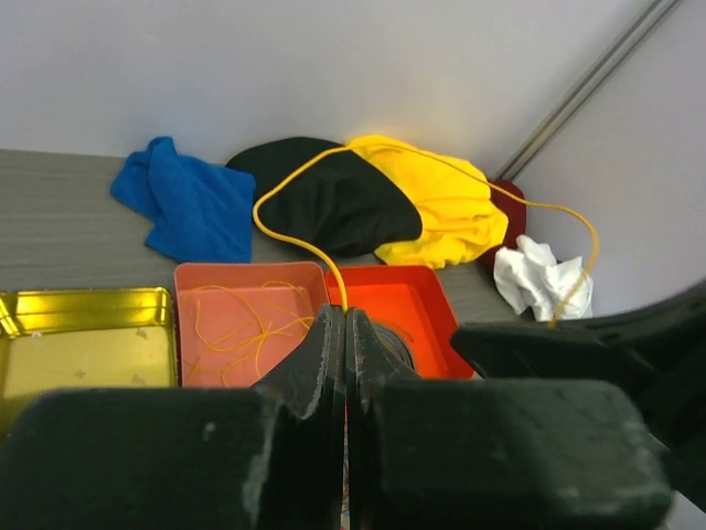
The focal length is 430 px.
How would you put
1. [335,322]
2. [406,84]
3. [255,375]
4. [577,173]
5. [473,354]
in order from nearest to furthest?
[335,322]
[473,354]
[255,375]
[406,84]
[577,173]

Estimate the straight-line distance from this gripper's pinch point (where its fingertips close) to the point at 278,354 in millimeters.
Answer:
416

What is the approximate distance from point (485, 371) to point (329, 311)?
122mm

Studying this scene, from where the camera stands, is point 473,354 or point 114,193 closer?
point 473,354

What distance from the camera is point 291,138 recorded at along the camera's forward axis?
0.679 metres

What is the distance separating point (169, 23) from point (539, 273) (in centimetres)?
62.5

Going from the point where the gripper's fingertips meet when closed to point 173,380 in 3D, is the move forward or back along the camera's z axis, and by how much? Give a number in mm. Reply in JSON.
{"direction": "forward", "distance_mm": 323}

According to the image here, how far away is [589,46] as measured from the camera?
2.294 ft

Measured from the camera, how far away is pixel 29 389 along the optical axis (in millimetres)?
424

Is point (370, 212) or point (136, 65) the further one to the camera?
point (370, 212)

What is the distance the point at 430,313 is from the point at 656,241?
1.230ft

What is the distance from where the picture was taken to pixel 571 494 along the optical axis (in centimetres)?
3.0

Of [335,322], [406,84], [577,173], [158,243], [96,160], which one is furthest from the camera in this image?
[577,173]

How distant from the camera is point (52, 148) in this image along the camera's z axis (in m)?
0.581

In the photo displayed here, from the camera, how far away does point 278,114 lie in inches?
25.22

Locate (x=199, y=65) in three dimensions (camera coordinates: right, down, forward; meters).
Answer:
(-0.196, -0.255, 0.543)

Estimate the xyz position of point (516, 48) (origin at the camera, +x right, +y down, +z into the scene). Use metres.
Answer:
(0.250, -0.337, 0.660)

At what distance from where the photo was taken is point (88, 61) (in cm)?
50.1

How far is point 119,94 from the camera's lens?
54.6cm

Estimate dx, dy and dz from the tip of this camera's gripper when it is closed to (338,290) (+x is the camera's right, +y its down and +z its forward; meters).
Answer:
(-0.020, 0.016, 0.481)

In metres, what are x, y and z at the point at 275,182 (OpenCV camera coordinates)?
(-0.116, -0.125, 0.638)

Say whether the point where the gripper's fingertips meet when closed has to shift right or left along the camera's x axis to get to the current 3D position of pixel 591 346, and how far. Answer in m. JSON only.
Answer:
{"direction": "right", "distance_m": 0.103}

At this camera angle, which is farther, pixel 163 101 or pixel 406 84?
pixel 406 84

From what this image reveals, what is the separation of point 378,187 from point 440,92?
0.181 m

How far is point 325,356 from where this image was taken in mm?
98

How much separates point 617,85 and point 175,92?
69.8 cm

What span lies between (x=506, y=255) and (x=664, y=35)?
15.99 inches
